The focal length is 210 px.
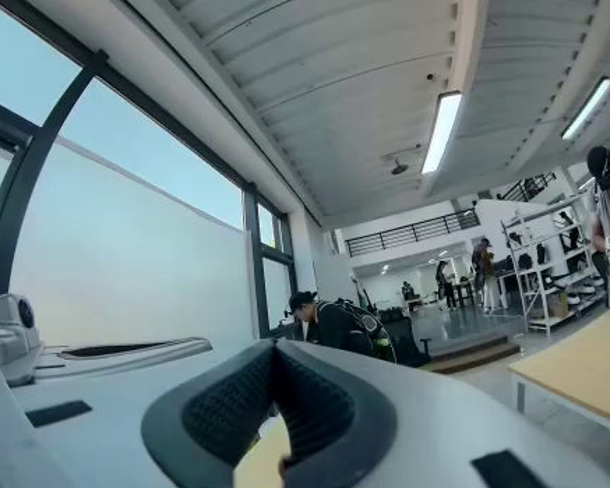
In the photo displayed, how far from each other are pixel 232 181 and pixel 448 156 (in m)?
2.894

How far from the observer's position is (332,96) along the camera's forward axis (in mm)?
1562

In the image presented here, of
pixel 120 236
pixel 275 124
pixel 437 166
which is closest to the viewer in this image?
pixel 120 236

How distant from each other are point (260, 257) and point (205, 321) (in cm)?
82.4

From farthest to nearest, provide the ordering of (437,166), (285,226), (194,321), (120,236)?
(285,226), (437,166), (194,321), (120,236)

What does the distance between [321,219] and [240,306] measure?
248.2 centimetres

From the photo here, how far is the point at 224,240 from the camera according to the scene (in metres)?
1.565

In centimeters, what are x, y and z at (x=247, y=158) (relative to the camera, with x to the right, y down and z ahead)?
(-50.3, -77.5, 175.3)

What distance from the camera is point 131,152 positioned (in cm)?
90.8

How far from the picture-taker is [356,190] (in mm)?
3201

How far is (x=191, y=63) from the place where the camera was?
0.936m

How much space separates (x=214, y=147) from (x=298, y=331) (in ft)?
7.149

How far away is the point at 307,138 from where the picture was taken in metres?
2.010

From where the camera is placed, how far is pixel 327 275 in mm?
2611

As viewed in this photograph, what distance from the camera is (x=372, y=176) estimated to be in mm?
2877

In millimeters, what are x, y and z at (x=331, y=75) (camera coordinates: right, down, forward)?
(240, -1292, 1367)

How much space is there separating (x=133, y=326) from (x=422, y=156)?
11.014 ft

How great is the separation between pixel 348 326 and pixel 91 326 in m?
1.717

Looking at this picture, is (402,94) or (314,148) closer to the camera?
(402,94)

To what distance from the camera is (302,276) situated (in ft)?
8.709

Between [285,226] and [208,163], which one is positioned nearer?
[208,163]

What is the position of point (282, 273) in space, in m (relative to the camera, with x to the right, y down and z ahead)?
(-0.261, 0.358, 2.468)

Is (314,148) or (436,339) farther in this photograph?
(436,339)
